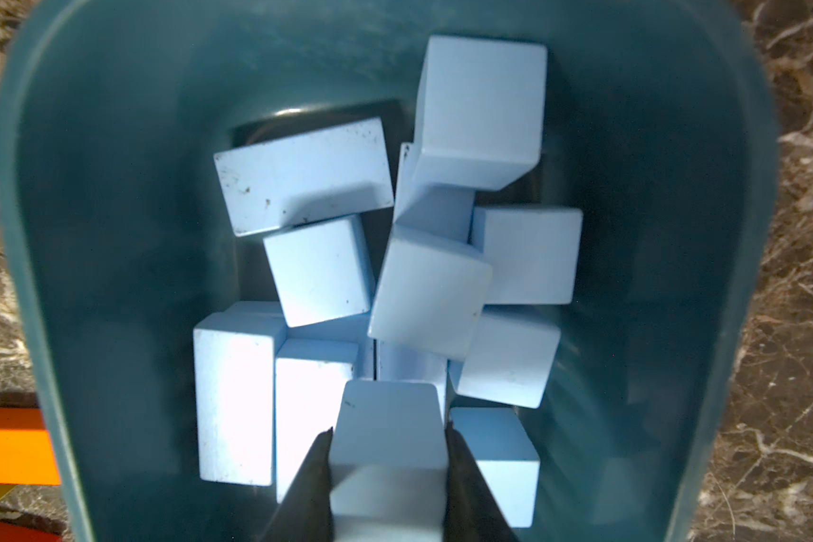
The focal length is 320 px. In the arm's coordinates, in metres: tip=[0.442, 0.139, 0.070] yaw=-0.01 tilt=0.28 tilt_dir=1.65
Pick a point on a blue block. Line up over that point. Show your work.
Blue block: at (319, 253)
Spot straight below the gripper: (385, 447)
Error right in the picture ≈ -0.023 m
Error up in the picture ≈ 0.051 m
Picture right, in the arm's axes = (cos(yaw), sin(yaw)) = (cos(-0.01), sin(-0.01)) = (1.000, -0.010)
Picture up, in the arm's axes = (-sin(yaw), cos(yaw)) = (0.010, 1.000)
Move = error right * picture right + error up * picture up = -0.023 * (1.000, -0.010) + 0.051 * (0.010, 1.000) = (-0.022, 0.051) m
Target = tip + move = (0.442, 0.139) + (-0.022, 0.051) = (0.420, 0.190) m
Distance to move = sqrt((-0.022)^2 + 0.051^2) = 0.056 m
Lined up before moving (within 0.02 m)? 0.056 >= 0.02, so no
